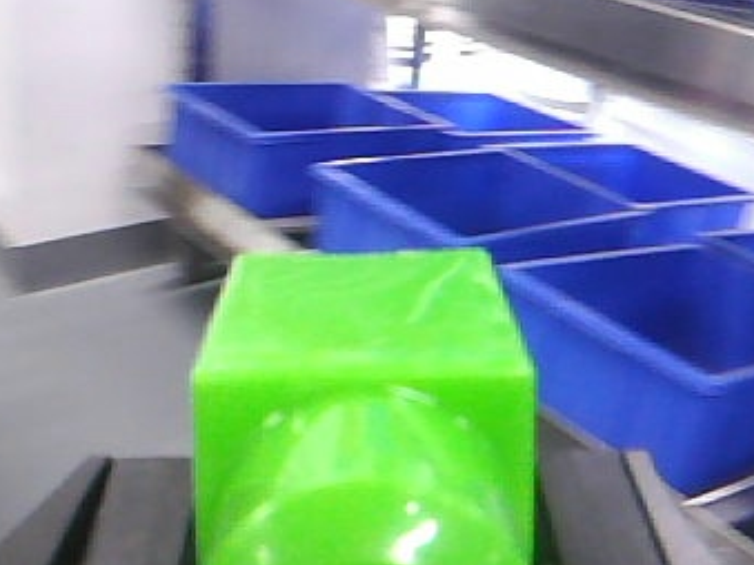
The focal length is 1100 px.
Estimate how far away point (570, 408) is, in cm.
147.5
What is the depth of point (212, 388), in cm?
9.5
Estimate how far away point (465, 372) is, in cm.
9.5
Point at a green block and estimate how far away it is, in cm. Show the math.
Position in the image: (361, 361)
Edge pixels: (195, 525), (535, 522)
Apparent size = sqrt((535 - 195)^2 + (525 - 522)^2) = 340 px
Physical size: about 2.9 cm
Distance from the camera = focal length * physical size / apparent size = 1100 * 2.9 / 340 = 9.4 cm
